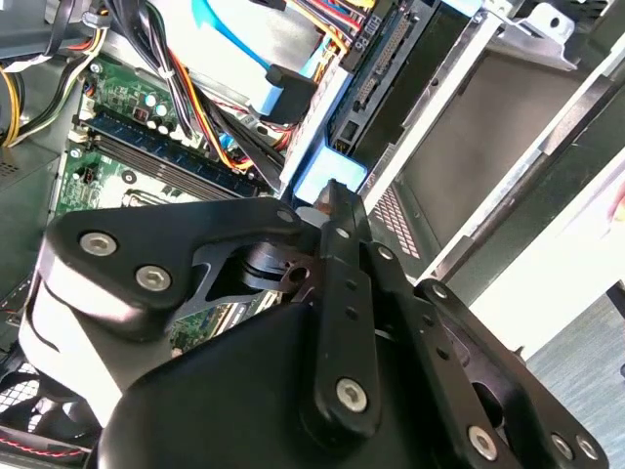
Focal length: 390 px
Relative to the camera, point 612,332 sits at a depth of 155.9cm.
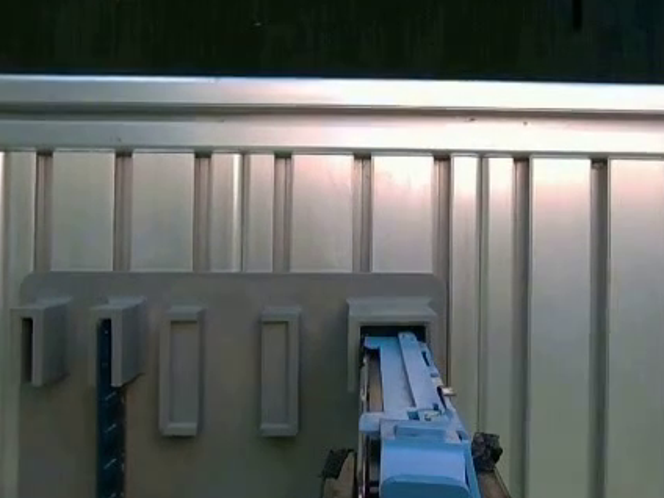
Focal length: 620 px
Relative to the camera, point 94,205 sits at a depth of 31.2cm.
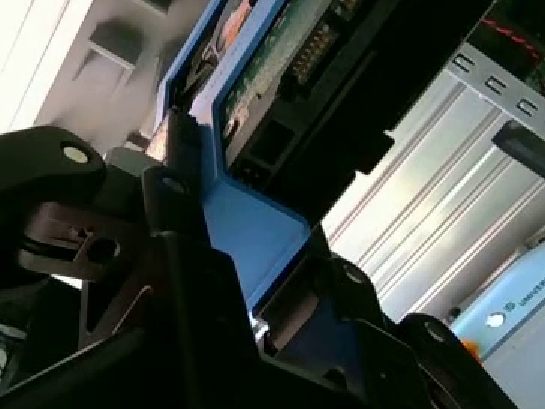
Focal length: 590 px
Relative to the camera, point 255,198 sits at a depth of 13.0cm.
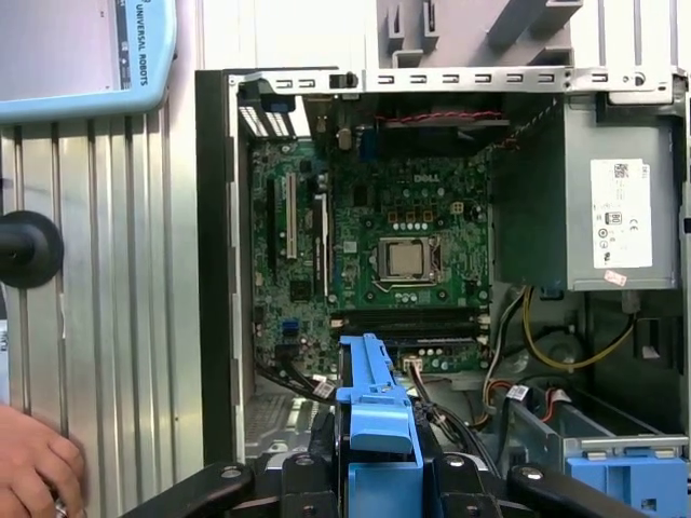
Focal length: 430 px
Relative to the camera, point 401,177 sits at a depth of 44.1cm.
